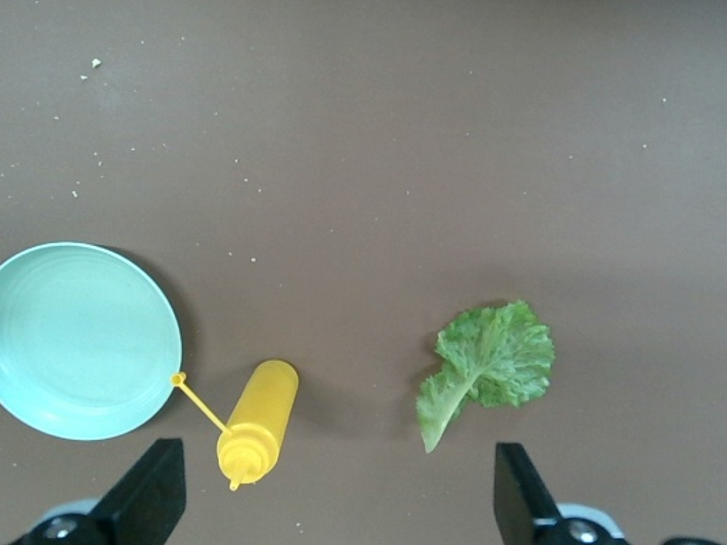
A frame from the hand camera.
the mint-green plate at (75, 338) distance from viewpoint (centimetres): 53.1
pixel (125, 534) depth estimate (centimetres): 11.8
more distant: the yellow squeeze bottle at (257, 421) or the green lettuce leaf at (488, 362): green lettuce leaf
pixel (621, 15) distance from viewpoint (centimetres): 47.1
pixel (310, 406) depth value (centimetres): 55.0
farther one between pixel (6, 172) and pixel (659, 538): pixel (659, 538)
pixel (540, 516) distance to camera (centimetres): 11.3
